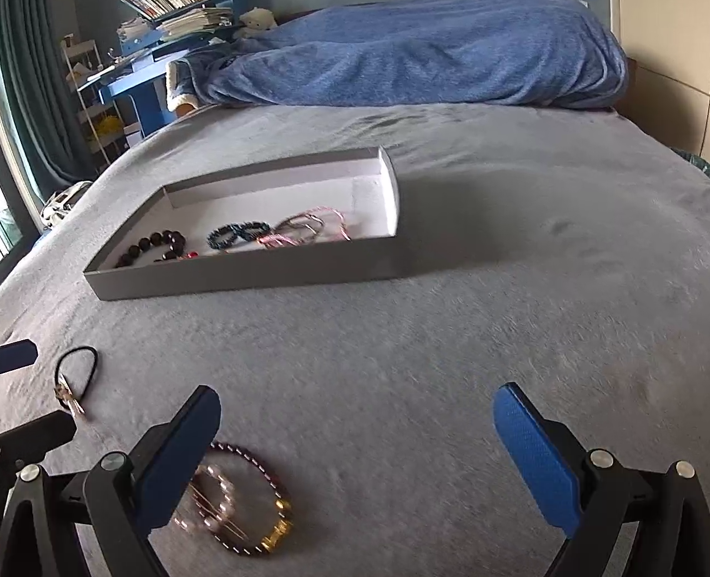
(1) Which one is deeper in the image, the spot at x=333, y=65 or the spot at x=91, y=203?
Solution: The spot at x=333, y=65, it's more distant.
(2) Please tell me the depth of the spot at x=157, y=331 as seen from the camera. A rough figure will do.
Solution: I'd say 233 mm.
(3) Along the viewing direction, how far away is the spot at x=541, y=541? A rough figure will do.
Solution: Its depth is about 101 mm.
(4) So how far away from us is the spot at x=183, y=233 in this picture? A rough figure will do.
Solution: 347 mm.
(5) Which is more close to camera, the spot at x=549, y=552 or the spot at x=250, y=401?
Solution: The spot at x=549, y=552 is closest.
(6) how far apart the spot at x=333, y=65 and the spot at x=250, y=401
A rough figure will do.
Solution: Estimated: 942 mm.
